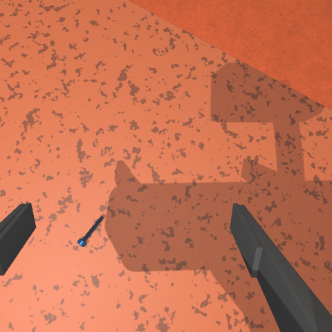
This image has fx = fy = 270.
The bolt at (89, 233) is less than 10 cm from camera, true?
no
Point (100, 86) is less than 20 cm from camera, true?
no
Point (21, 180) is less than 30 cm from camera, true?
yes
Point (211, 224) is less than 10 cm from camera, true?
no
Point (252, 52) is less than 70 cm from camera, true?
no
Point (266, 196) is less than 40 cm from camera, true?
yes
